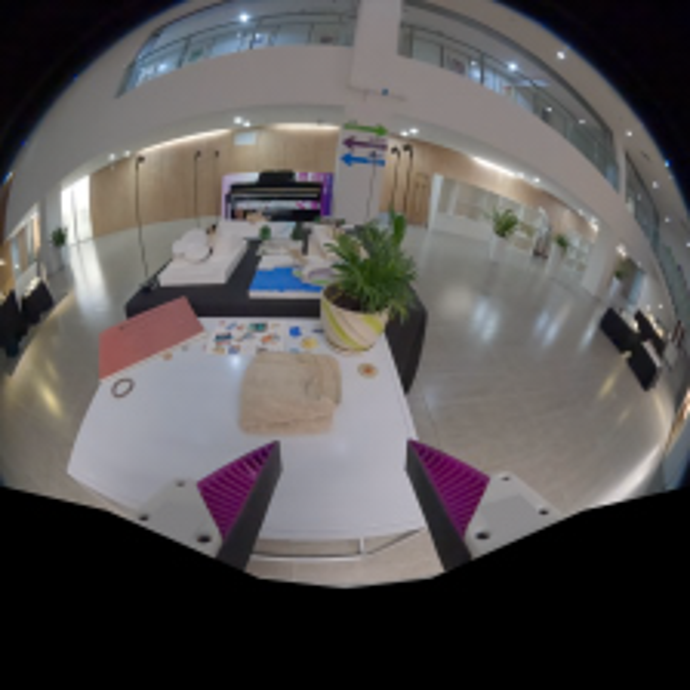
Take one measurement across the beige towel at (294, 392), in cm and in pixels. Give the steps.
Real size ~ 21.7 cm
Endpoints: (241, 392), (340, 392)
Apparent size = 340 - 241 = 99 px
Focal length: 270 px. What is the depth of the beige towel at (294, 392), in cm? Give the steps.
Depth = focal length * real size / apparent size = 270 * 21.7 / 99 = 59.2 cm
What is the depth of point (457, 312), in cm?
276.3
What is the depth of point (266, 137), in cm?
402.0
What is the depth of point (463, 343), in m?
2.320
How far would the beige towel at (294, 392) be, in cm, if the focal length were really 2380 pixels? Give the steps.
Depth = focal length * real size / apparent size = 2380 * 21.7 / 99 = 521.7 cm
